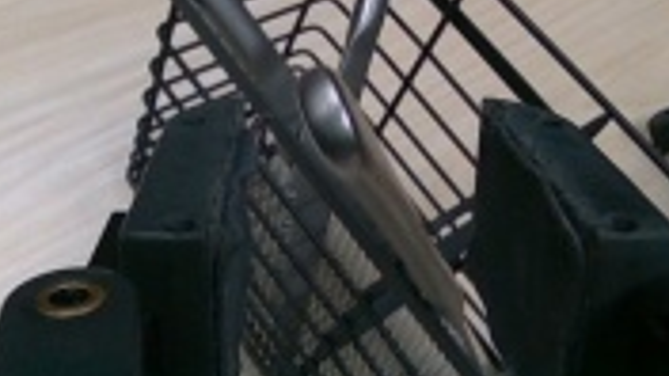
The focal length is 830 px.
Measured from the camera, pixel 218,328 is 7.8cm away.
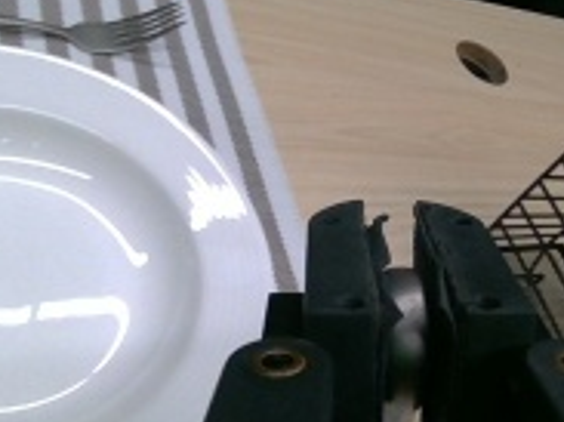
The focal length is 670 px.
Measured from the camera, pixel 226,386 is 6.7cm away.
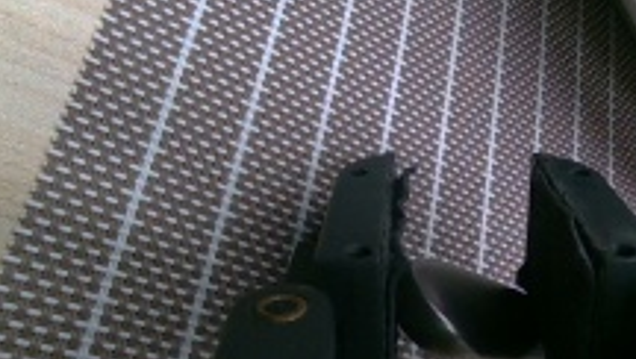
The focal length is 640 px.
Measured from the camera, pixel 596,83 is 15.5cm away.
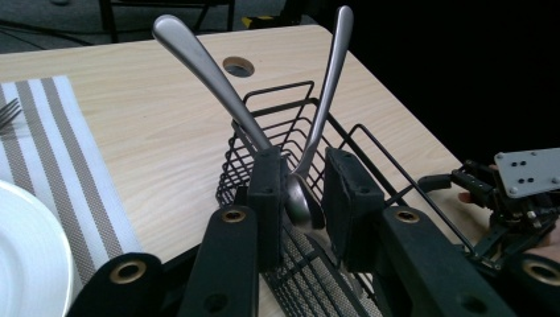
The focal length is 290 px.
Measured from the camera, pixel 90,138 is 29.9cm away.
